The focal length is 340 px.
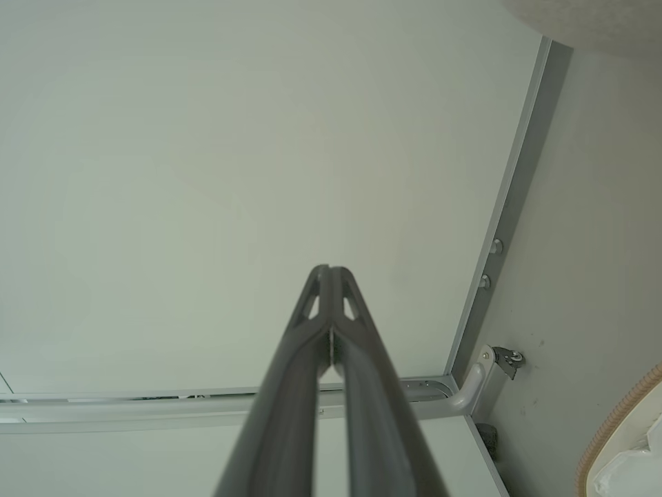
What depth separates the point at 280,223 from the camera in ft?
2.201

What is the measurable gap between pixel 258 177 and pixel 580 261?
1.922 ft

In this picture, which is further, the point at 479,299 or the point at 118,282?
the point at 479,299

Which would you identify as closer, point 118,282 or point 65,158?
point 65,158

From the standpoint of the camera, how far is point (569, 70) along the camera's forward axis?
0.599 meters

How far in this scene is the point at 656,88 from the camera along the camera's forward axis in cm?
44.9

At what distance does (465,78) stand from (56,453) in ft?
3.602

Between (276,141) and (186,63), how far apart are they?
0.185 metres

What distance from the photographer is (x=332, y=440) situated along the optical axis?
2.459 ft

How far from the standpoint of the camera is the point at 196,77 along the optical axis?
20.88 inches

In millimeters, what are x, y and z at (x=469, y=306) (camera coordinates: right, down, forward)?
(340, 142, 838)

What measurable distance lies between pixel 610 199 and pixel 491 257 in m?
0.344

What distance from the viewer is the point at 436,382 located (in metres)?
0.940

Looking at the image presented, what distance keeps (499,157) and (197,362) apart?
2.669 feet

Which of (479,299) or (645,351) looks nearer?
(645,351)

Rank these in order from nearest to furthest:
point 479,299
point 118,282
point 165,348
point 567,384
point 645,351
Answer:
point 645,351 → point 567,384 → point 118,282 → point 165,348 → point 479,299

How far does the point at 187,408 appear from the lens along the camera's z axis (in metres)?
0.784

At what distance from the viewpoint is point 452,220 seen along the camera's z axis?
71.4 cm

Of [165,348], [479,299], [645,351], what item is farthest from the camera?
[479,299]

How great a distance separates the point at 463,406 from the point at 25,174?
101.3 cm

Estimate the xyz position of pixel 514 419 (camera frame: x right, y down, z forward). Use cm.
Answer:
(41.6, 38.7, 76.8)

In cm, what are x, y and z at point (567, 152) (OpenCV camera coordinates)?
(42.6, -17.3, 61.3)

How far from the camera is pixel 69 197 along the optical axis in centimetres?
58.4
